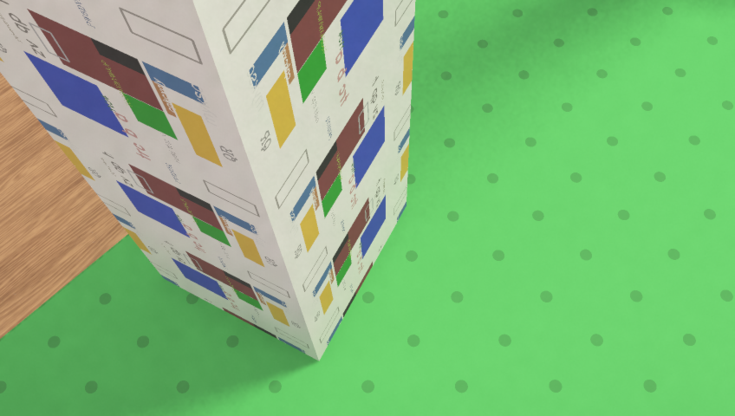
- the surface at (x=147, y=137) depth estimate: 6.6 inches
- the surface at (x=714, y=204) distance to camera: 12.5 inches
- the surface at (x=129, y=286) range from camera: 12.2 inches
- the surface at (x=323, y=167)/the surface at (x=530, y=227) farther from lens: the surface at (x=530, y=227)
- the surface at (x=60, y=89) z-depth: 6.6 inches
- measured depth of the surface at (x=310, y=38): 5.9 inches
